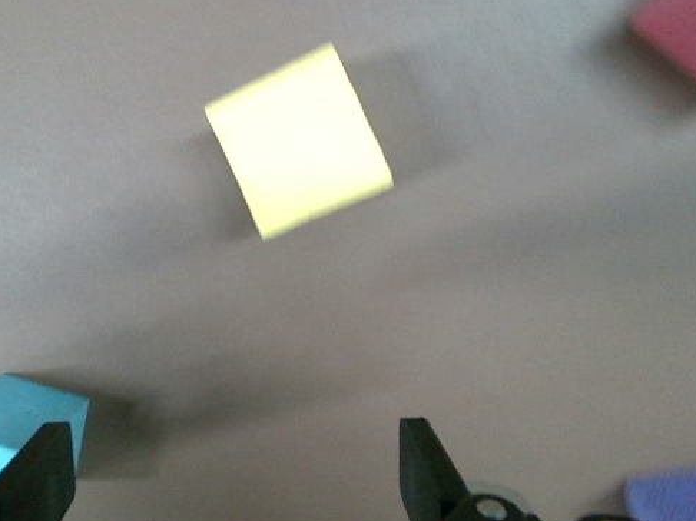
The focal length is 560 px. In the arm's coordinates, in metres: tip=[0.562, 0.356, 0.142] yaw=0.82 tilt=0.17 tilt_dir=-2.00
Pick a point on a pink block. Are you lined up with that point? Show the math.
Pink block: at (686, 16)
Spot straight below the gripper: (295, 286)
Gap right in the image ≈ 0.167 m
Gap up in the image ≈ 0.131 m
Image right, in the arm's axes = (cos(yaw), sin(yaw)) = (cos(0.82), sin(0.82)) = (0.682, 0.731)
Image up, in the arm's axes = (-sin(yaw), cos(yaw)) = (-0.731, 0.682)
Move = gap right · image right + gap up · image up = 0.167 · (0.682, 0.731) + 0.131 · (-0.731, 0.682) = (0.018, 0.211) m
Goal = tip + move = (0.562, 0.356) + (0.018, 0.211) = (0.580, 0.567) m
Distance to move = √(0.018² + 0.211²) = 0.212 m
Lined up (within 0.02 m)? 0.212 ≥ 0.02, so no
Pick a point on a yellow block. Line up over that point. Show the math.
Yellow block: at (297, 140)
Spot straight below the gripper: (295, 286)
Gap right in the image ≈ 0.008 m
Gap up in the image ≈ 0.081 m
Image right, in the arm's axes = (cos(yaw), sin(yaw)) = (cos(0.82), sin(0.82)) = (0.682, 0.731)
Image up, in the arm's axes = (-sin(yaw), cos(yaw)) = (-0.731, 0.682)
Move = gap right · image right + gap up · image up = 0.008 · (0.682, 0.731) + 0.081 · (-0.731, 0.682) = (-0.054, 0.061) m
Goal = tip + move = (0.562, 0.356) + (-0.054, 0.061) = (0.508, 0.417) m
Distance to move = √((-0.054)² + 0.061²) = 0.081 m
Lined up before the move (within 0.02 m)? 0.081 ≥ 0.02, so no
